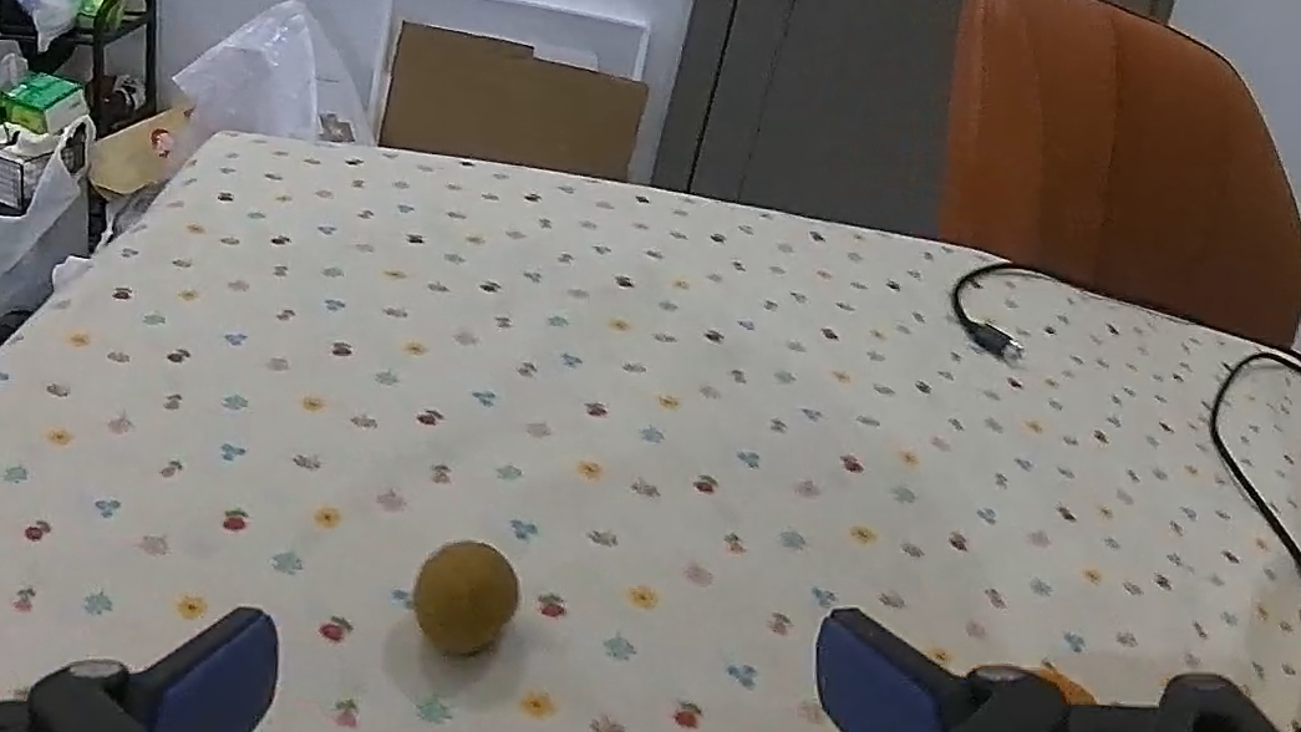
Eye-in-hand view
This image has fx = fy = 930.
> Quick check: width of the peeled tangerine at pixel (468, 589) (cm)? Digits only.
2.7
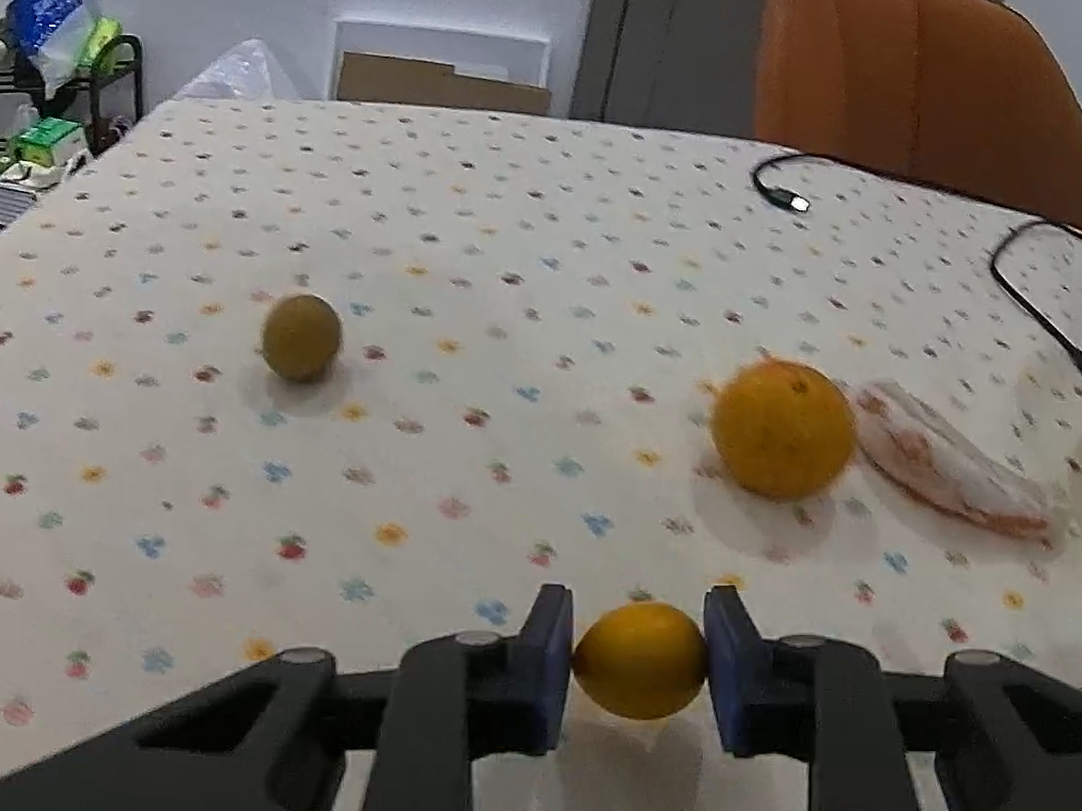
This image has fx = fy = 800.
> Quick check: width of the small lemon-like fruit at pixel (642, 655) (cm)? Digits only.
2.1
